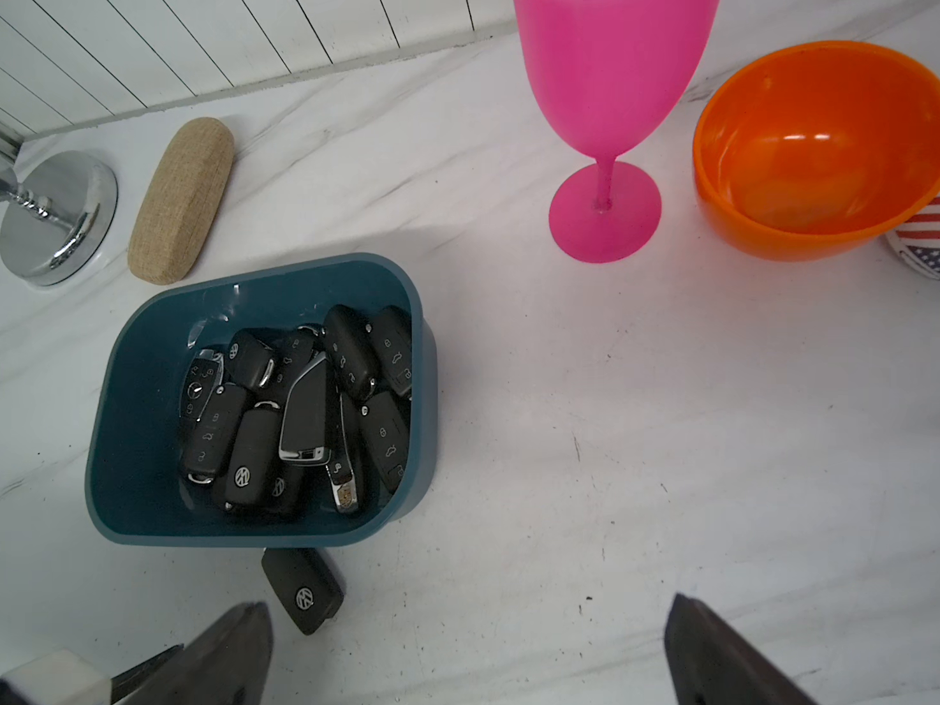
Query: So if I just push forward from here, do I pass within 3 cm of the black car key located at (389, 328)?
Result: no
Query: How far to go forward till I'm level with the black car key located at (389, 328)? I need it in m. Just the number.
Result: 0.223
